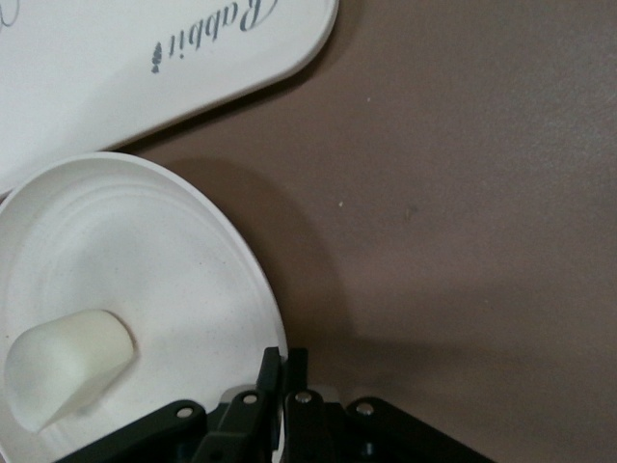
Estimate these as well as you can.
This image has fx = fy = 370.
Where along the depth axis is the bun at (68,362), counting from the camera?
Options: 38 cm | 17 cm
17 cm
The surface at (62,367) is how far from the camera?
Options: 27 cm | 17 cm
17 cm
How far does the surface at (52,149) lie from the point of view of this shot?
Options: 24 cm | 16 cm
24 cm
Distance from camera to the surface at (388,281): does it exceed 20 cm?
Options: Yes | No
No
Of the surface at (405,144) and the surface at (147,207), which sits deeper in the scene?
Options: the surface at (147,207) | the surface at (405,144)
the surface at (147,207)
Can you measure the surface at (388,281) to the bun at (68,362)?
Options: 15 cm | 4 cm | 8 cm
15 cm
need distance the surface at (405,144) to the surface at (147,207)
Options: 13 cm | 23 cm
13 cm
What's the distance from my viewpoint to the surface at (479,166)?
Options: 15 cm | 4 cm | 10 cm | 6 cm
15 cm
